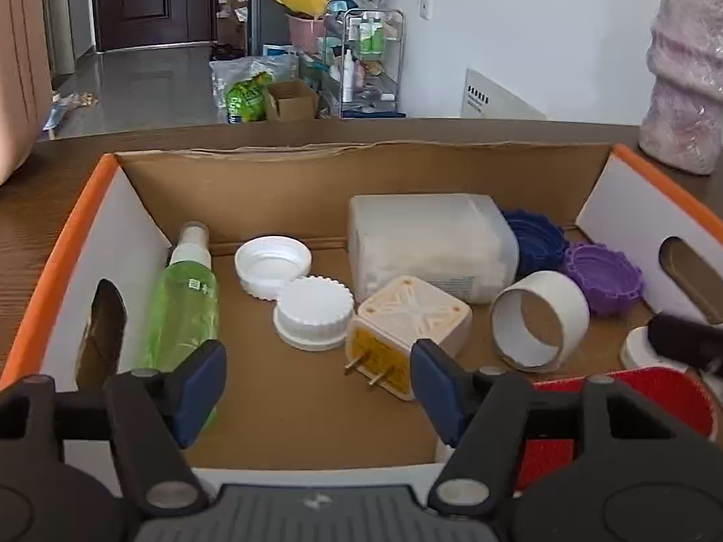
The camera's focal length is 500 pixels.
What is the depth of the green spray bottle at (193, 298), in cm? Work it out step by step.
True size: about 3.1 cm
Edge pixels: (152, 294), (218, 302)
Size in pixels = sqrt((218 - 152)^2 + (302 - 294)^2) = 66 px
Depth = focal length * true size / size in pixels = 500 * 3.1 / 66 = 23.5 cm
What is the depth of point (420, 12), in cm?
169.9
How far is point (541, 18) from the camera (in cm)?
103.0
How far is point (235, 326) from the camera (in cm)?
24.1
